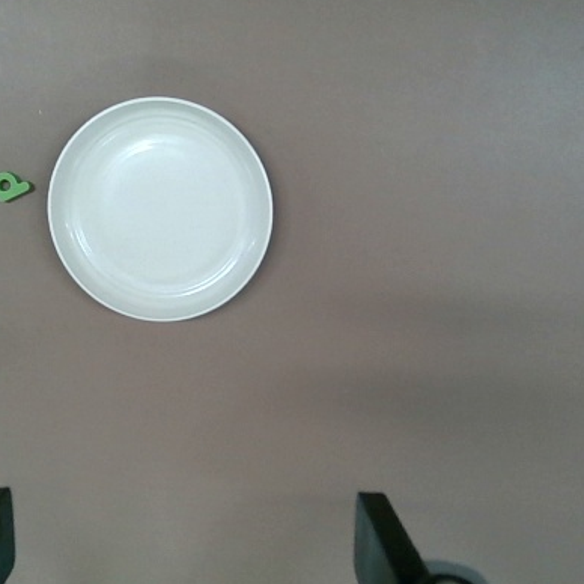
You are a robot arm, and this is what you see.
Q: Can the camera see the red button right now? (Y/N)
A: N
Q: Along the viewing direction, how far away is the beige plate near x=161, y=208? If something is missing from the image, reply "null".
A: About 534 millimeters.
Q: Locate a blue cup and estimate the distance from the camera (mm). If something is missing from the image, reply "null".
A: null
